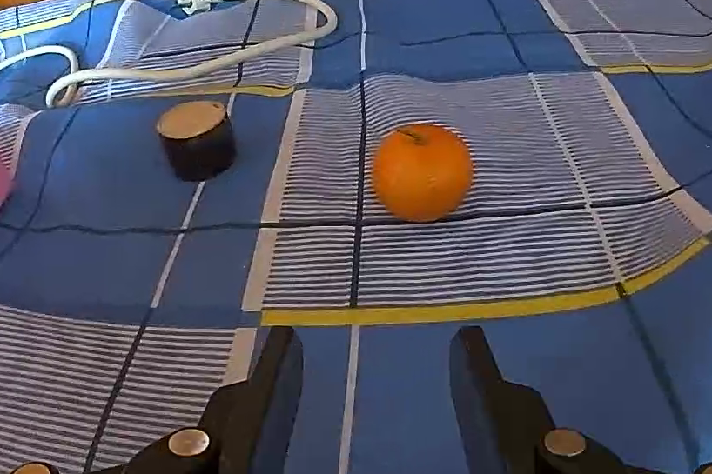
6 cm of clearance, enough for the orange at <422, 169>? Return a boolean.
true

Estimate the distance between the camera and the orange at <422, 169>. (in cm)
19.7 cm

